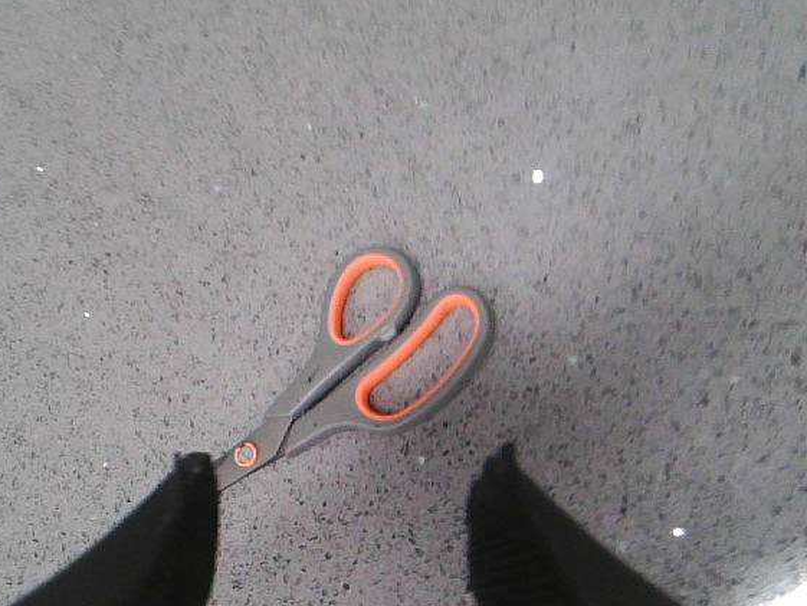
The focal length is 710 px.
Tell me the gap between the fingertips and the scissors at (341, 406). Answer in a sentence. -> The distance separating the scissors at (341, 406) from the fingertips is 7.1in.
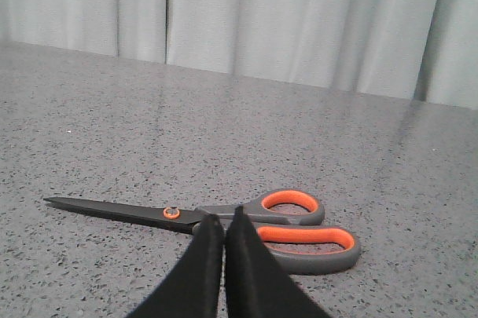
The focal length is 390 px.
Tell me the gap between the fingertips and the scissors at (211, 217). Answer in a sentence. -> The distance separating the scissors at (211, 217) from the fingertips is 0.5in.
